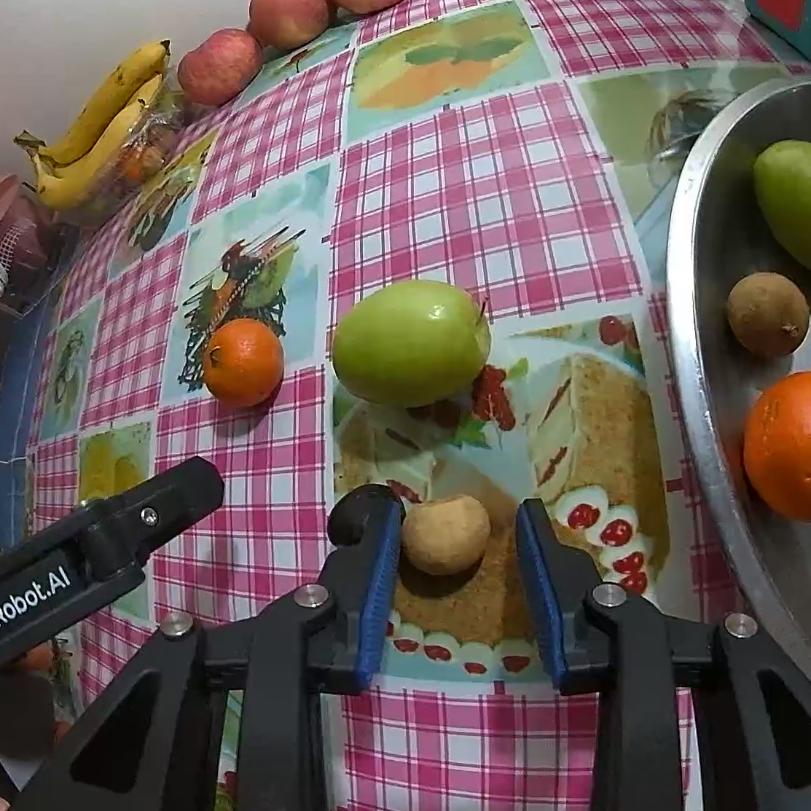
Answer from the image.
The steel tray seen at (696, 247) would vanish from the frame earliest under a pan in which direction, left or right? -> left
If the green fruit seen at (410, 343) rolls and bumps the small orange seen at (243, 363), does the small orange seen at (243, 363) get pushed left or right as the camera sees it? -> left
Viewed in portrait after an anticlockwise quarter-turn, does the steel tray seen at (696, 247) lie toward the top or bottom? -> top
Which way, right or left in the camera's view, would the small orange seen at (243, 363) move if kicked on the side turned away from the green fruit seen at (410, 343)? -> right
